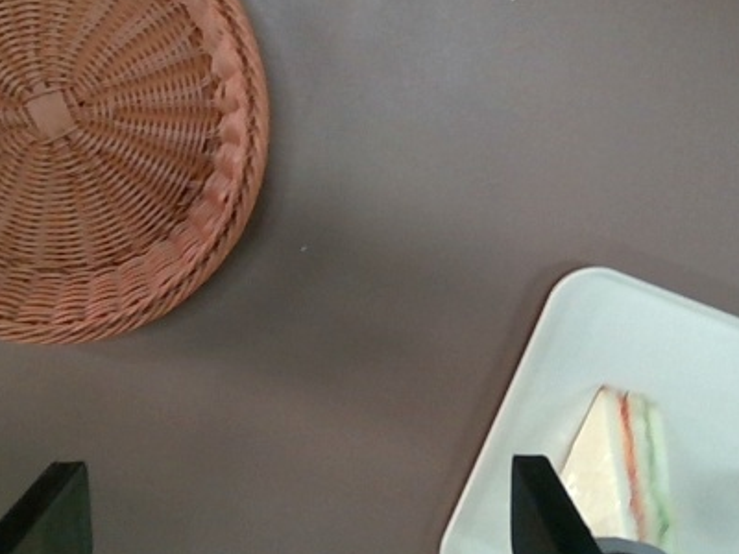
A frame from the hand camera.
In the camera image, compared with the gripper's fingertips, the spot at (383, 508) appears lower.
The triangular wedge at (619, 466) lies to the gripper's right.
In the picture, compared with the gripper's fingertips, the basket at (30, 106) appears higher.
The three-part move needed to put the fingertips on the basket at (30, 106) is 20 centimeters to the left, 7 centimeters up and 34 centimeters forward.
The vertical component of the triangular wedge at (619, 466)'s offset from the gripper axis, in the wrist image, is 20 centimeters down.
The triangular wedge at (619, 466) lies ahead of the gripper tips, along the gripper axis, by 33 centimeters.
